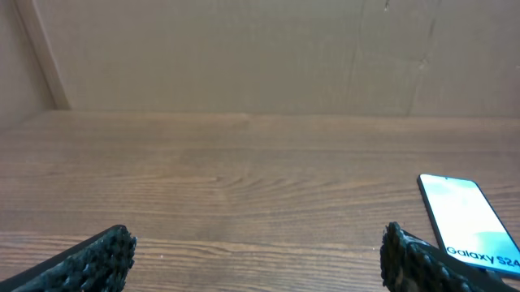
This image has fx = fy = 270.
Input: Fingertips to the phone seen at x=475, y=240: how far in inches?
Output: The gap is 12.4 inches.
